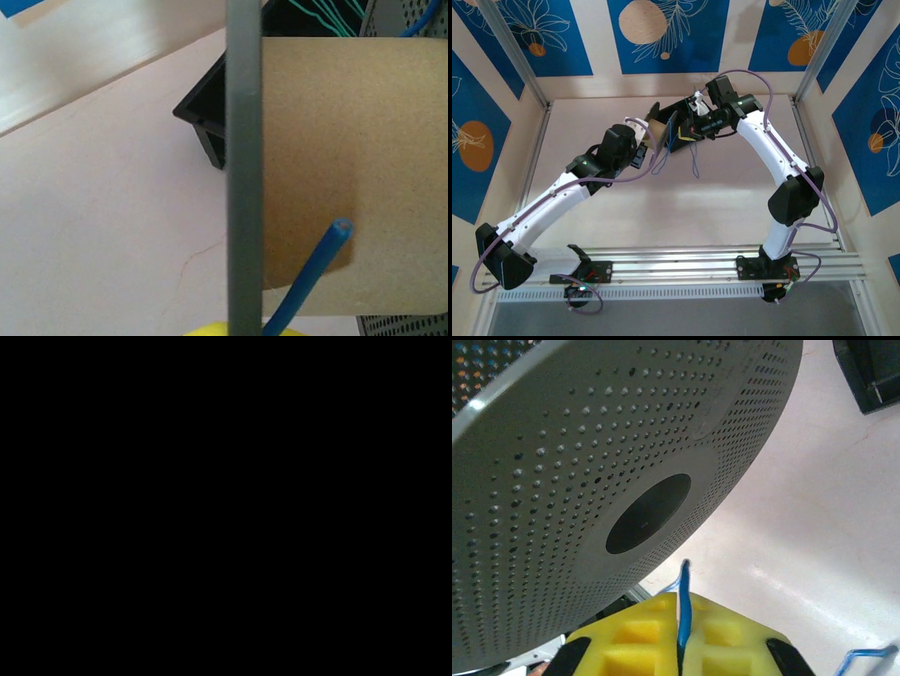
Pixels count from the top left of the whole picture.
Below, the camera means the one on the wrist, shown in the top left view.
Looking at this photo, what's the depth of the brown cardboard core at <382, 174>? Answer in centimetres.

About 9.0 cm.

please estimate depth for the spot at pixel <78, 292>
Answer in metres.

About 0.402 m.

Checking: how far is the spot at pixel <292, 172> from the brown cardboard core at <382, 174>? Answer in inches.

About 0.8 in.

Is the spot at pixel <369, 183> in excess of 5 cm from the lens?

Yes.

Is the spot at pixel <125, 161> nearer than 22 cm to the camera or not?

No.

